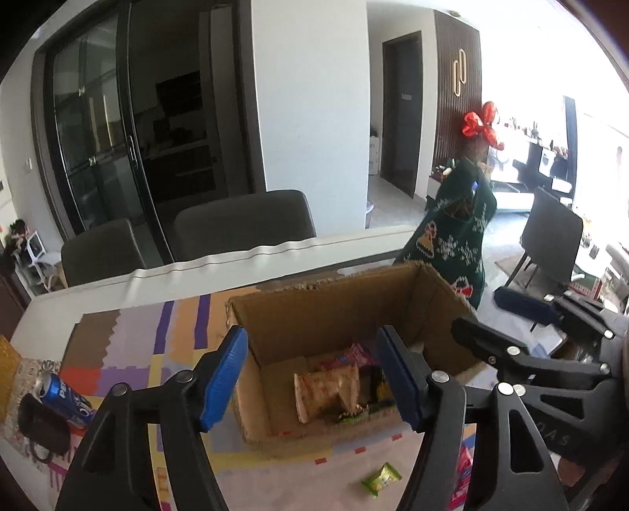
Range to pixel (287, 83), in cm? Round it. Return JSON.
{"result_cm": 92}
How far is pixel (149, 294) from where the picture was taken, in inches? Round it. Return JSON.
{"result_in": 18}
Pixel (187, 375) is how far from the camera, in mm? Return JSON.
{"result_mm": 76}
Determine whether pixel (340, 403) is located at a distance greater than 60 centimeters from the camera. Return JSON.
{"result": false}
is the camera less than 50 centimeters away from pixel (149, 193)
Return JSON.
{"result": false}
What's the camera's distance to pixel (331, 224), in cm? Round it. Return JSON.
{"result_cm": 149}
